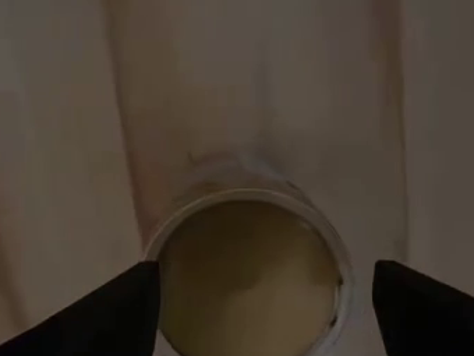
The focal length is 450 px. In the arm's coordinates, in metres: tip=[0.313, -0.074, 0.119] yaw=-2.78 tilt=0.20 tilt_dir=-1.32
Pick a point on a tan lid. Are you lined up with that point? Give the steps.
Tan lid: at (248, 292)
Going straight down, the gripper lands at: (266, 268)
Gap right in the image ≈ -0.005 m
Gap up in the image ≈ -0.008 m
Image right, in the arm's axes = (cos(yaw), sin(yaw)) = (cos(-2.78), sin(-2.78)) = (-0.935, -0.354)
Image up, in the arm's axes = (-sin(yaw), cos(yaw)) = (0.354, -0.935)
Move = gap right · image right + gap up · image up = -0.005 · (-0.935, -0.354) + (-0.008) · (0.354, -0.935) = (0.002, 0.009) m
New position = tip + move = (0.313, -0.074) + (0.002, 0.009) = (0.315, -0.065) m
Distance to move = √(0.002² + 0.009²) = 0.009 m
Lined up (within 0.02 m)? 0.009 < 0.02, so yes
